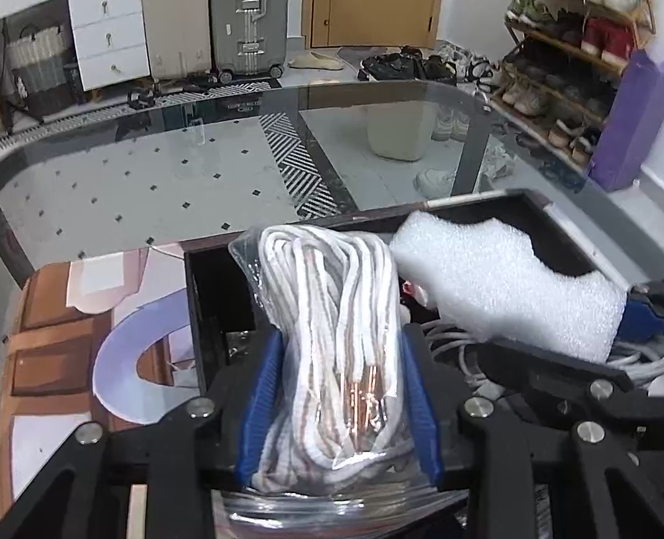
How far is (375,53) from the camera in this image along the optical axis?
81.51 inches

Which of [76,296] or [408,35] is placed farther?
[408,35]

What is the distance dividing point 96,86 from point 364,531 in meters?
1.946

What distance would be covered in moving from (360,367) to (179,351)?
128mm

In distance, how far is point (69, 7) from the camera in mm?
1060

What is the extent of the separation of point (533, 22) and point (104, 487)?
1.830m

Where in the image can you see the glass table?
(145, 172)

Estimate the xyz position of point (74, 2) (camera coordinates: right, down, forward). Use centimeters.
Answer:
(-113.2, -111.2, 105.2)

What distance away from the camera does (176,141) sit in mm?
428

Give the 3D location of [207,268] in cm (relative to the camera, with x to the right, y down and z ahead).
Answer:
(-5.1, 0.0, 15.0)

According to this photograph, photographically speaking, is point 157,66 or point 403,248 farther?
point 157,66

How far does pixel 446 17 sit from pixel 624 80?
1.599 meters

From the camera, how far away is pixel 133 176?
0.392 m

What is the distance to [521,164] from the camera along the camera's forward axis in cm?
43.3

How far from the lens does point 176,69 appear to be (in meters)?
1.485

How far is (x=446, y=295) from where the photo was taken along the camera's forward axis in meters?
0.131

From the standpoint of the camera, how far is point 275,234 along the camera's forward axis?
0.445ft
